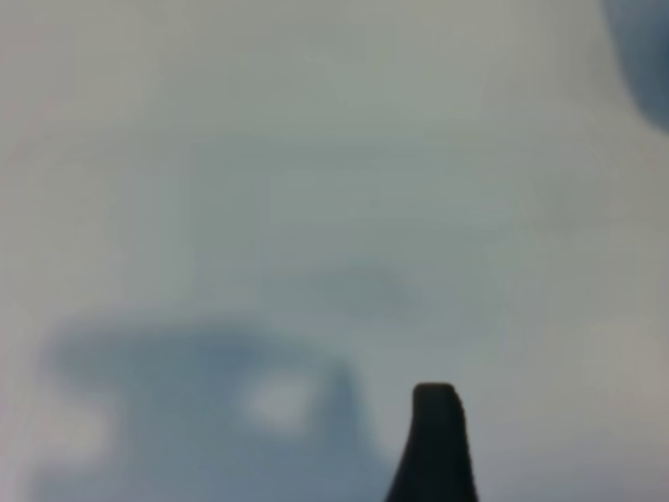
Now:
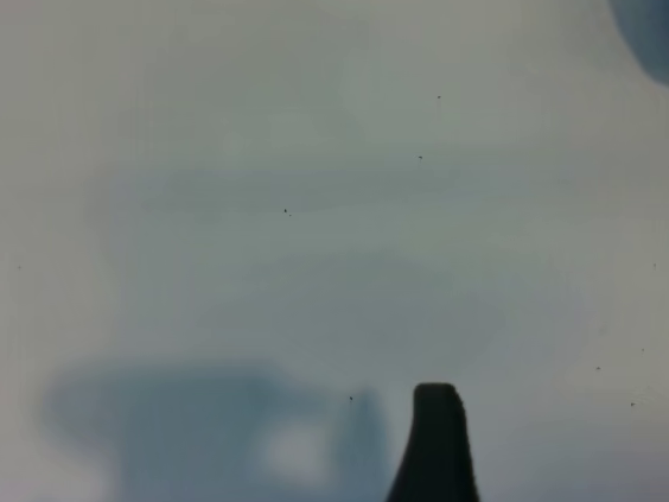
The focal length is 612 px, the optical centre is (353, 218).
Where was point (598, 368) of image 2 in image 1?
[558, 404]
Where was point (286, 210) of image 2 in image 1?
[285, 236]
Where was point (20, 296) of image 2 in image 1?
[38, 300]
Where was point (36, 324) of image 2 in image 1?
[51, 327]
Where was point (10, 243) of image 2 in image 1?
[30, 250]
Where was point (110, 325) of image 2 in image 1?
[118, 333]
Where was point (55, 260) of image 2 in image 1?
[71, 269]
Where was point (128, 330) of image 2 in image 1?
[134, 339]
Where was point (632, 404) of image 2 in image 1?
[586, 439]
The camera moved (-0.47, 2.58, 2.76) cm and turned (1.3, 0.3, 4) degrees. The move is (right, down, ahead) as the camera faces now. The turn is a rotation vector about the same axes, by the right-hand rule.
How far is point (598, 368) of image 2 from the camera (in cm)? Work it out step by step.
Match in image 1: (558, 404)
Lens distortion: small
Without the rotation = (558, 404) rotated by (-1.3, -0.3, -4) degrees = (569, 404)
Parallax in y = 404 − 368 = 36 px
Pixels from centre = 404 − 218 = 186 px
Depth = (focal length × move down − pixels from centre × move ahead) / parallax = (612 × 2.58 − 186 × 2.76) / 36 = (1578.96 − 513.36) / 36 = 1065.6 / 36 = 29.6 cm
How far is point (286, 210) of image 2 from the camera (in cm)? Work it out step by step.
Match in image 1: (285, 236)
Lens distortion: small
Without the rotation = (285, 236) rotated by (-1.3, -0.3, -4) degrees = (284, 255)
Parallax in y = 255 − 210 = 45 px
Pixels from centre = 255 − 218 = 37 px
Depth = (focal length × move down − pixels from centre × move ahead) / parallax = (612 × 2.58 − 37 × 2.76) / 45 = (1578.96 − 102.12) / 45 = 1476.84 / 45 = 32.8 cm
